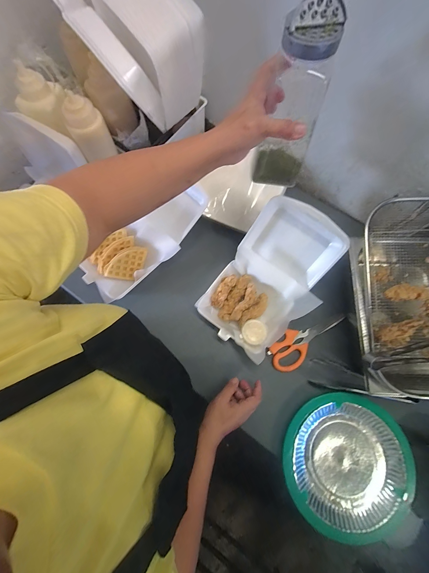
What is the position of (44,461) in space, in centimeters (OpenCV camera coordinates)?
(-12.3, 12.6, 16.5)

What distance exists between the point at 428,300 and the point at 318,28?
19.85 inches

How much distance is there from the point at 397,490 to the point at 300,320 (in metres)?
0.373

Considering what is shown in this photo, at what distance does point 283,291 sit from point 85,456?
0.460m

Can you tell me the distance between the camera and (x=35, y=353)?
19.6 cm

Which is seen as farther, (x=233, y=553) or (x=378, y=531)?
(x=233, y=553)

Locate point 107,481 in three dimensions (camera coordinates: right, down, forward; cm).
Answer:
(-9.0, 16.3, 19.1)

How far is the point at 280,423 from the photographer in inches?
18.94

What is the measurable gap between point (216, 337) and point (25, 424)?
408 millimetres

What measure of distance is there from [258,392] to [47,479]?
364 mm

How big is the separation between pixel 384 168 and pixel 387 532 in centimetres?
71.2

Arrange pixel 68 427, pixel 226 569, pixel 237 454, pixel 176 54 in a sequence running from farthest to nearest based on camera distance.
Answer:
pixel 237 454
pixel 226 569
pixel 176 54
pixel 68 427

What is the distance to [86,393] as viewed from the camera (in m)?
0.211

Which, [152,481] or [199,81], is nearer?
[152,481]

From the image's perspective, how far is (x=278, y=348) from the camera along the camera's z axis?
53.1 cm

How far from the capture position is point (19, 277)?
203mm

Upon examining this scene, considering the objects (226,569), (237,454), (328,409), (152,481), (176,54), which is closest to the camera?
(152,481)

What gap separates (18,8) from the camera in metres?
0.498

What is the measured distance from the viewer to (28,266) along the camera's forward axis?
0.209 meters

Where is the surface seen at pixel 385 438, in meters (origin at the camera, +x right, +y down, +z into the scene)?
(0.357, 0.315, 0.476)

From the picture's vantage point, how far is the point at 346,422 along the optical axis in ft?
1.620

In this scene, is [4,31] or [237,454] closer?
[4,31]

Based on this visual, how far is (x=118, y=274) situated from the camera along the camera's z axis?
54.3 cm
